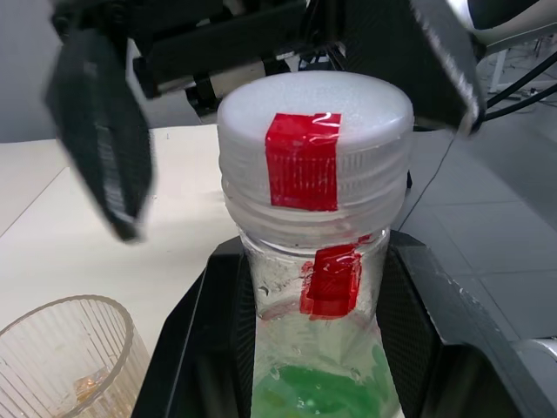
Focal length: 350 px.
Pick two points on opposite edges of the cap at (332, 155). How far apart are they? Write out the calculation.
True span ≈ 3.4 cm
Opposite edges: (219, 161), (408, 152)
Span in pixels = √((408 - 219)² + (161 - 152)²) = 189 px
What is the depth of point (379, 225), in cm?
6.3
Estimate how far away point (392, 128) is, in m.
0.056
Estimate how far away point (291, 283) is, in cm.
7.1
